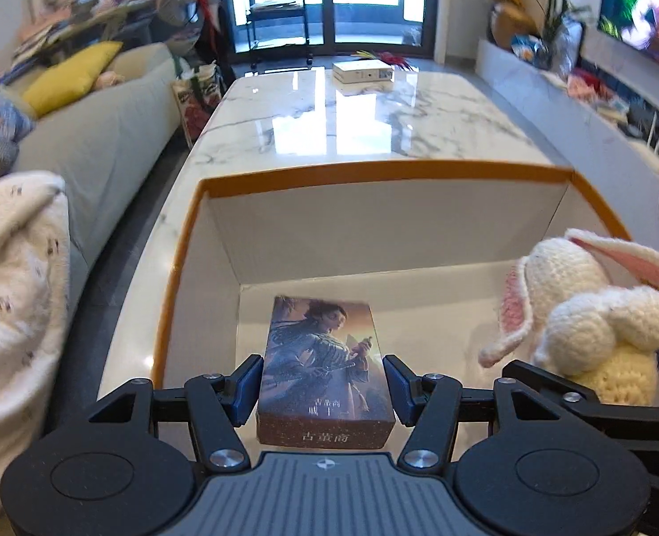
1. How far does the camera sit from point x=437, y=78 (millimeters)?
673 millimeters
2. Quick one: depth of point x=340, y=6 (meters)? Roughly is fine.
2.06 meters
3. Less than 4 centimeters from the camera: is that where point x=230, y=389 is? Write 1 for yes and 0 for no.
0
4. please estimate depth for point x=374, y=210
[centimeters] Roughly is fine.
24 centimeters
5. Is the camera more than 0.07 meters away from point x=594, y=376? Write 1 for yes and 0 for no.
1
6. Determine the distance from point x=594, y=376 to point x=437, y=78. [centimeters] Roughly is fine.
78 centimeters
